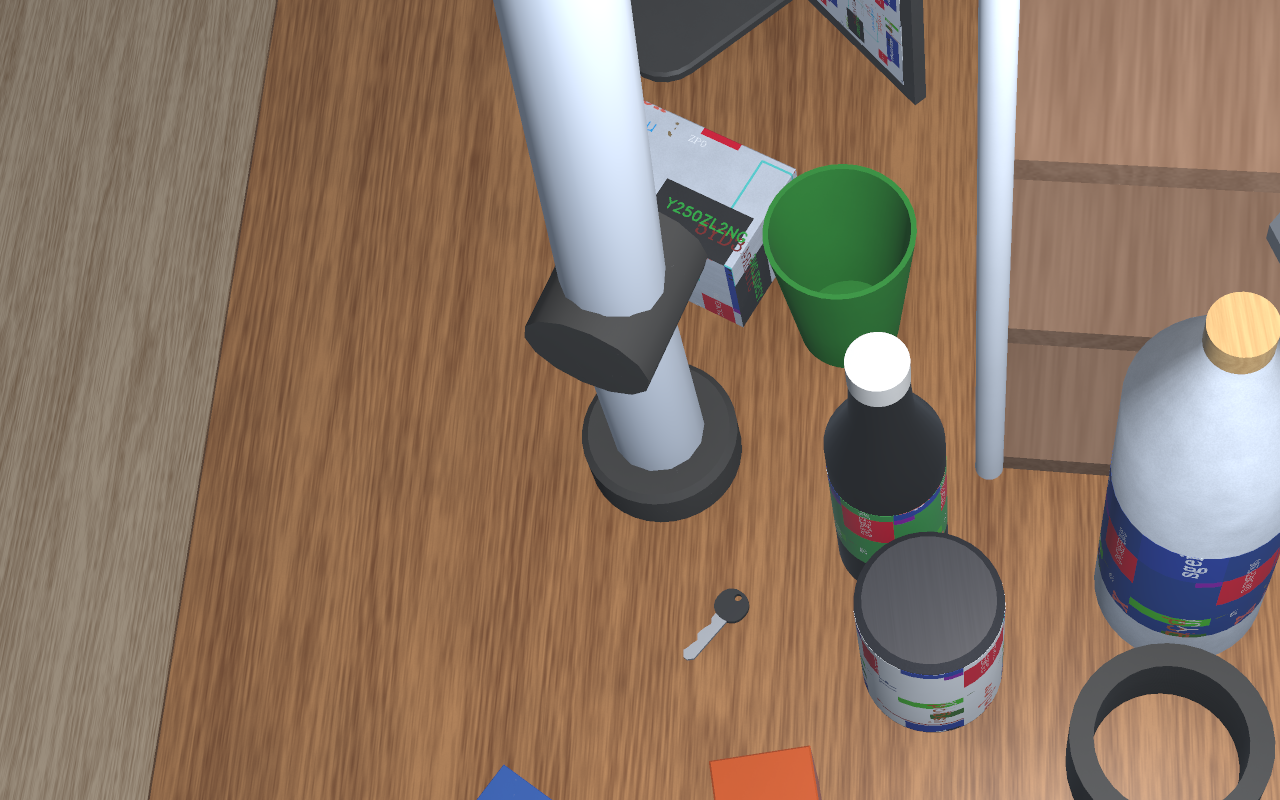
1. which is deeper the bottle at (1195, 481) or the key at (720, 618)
the key
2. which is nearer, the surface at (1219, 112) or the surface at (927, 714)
the surface at (1219, 112)
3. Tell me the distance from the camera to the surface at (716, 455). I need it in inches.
47.2in
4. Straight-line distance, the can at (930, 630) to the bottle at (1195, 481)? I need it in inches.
6.8in
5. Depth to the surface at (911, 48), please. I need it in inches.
46.1in
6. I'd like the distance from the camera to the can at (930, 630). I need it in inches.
41.9in
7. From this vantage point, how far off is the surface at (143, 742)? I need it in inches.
82.1in
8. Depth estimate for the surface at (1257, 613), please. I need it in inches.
45.3in
